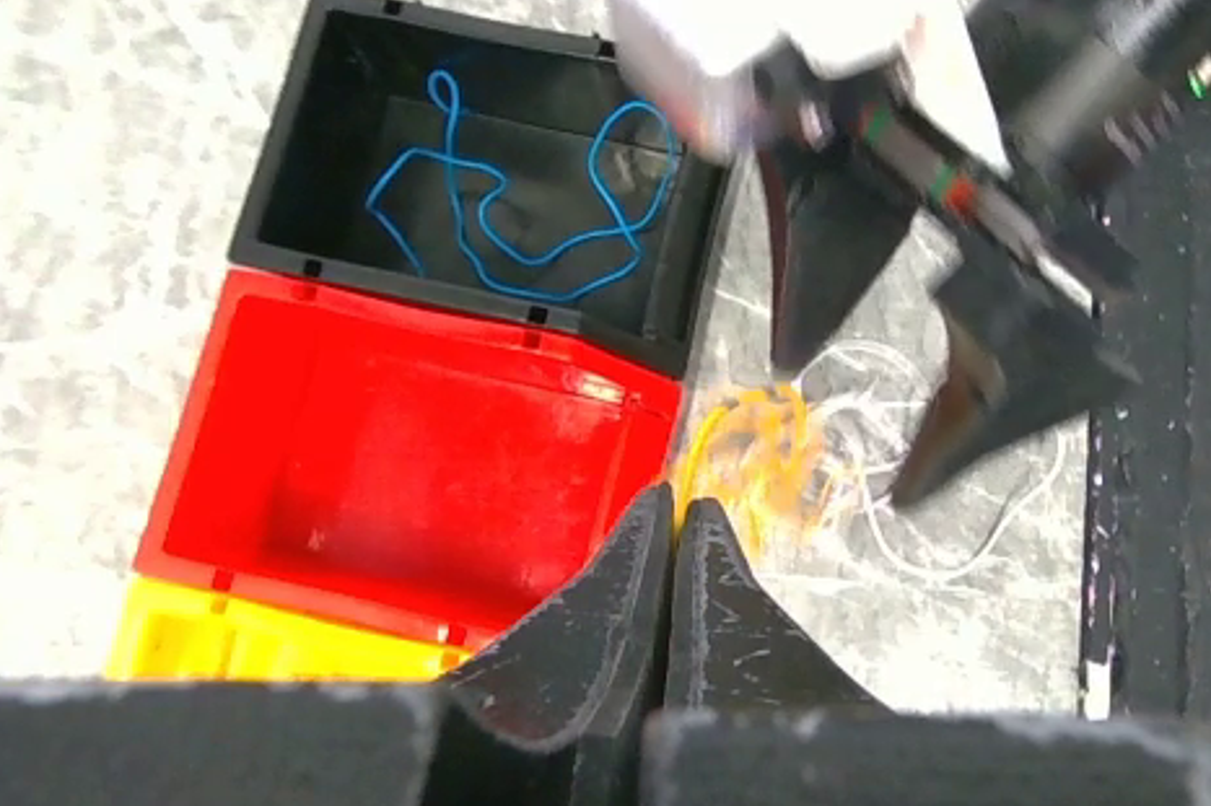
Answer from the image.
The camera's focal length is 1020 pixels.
Q1. how far away is the yellow bin near (177, 636) from the black bin near (535, 92)
Give it in inches. Just the number.
A1. 10.4

Q2. Width across the black bin near (535, 92), please. Give it in inches. Just the number.
A2. 4.6

Q3. Give me the depth of the black bin near (535, 92). Give it in inches. Just the number.
A3. 17.4

Q4. What does the black bin near (535, 92) measure lengthwise (inches)? Just the number.
A4. 7.2

